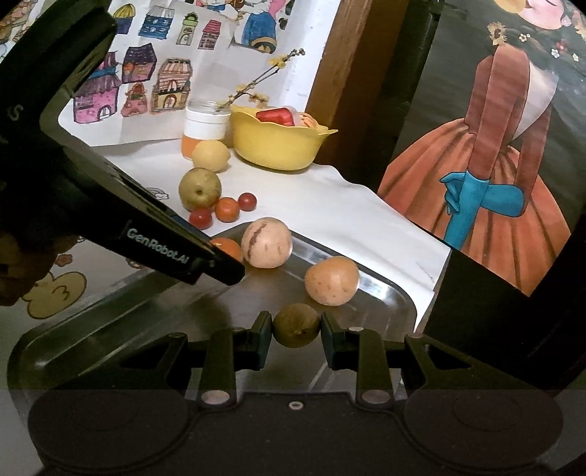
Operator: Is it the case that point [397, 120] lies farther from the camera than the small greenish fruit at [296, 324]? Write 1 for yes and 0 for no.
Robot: 1
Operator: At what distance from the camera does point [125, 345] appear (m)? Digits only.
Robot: 0.15
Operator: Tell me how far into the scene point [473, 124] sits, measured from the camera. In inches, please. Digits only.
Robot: 22
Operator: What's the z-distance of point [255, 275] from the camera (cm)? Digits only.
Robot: 25
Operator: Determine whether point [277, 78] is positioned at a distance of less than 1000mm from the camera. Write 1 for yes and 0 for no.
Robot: 1
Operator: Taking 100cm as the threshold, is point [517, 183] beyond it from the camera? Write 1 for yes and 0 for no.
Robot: 0
